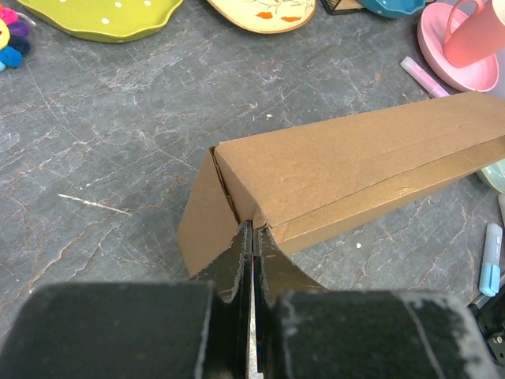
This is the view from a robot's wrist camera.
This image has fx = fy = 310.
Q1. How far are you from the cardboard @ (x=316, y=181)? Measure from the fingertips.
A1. 41 millimetres.

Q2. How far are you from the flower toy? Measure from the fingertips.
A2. 324 millimetres.

